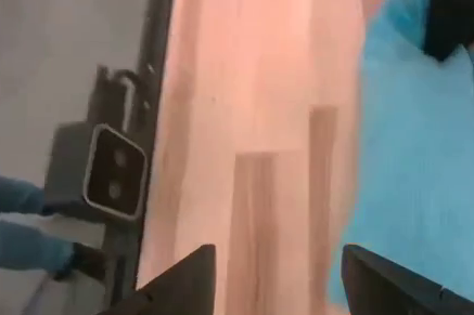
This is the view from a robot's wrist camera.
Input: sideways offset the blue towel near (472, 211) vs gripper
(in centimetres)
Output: Right: 9.9 cm.
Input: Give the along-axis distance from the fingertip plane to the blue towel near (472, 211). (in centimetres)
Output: 5.9 cm.
